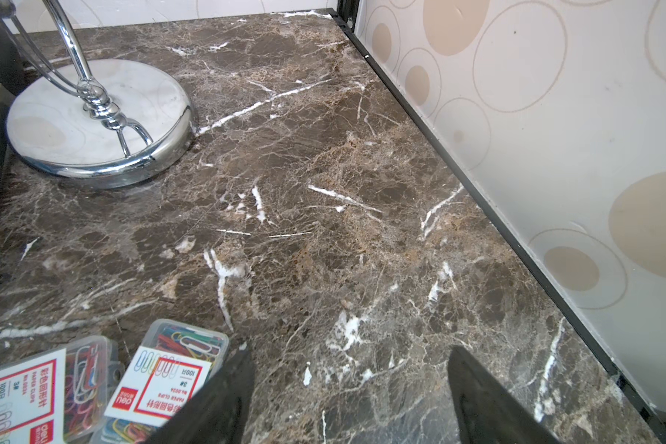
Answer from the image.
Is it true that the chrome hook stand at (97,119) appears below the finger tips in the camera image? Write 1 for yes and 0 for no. 0.
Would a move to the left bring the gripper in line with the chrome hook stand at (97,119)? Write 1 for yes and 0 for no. 1
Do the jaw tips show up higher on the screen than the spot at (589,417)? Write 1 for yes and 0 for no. 1.
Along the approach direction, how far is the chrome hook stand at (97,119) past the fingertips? Roughly 18.0 cm ahead of the tips.
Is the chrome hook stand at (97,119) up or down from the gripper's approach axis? It's up in the gripper's frame.
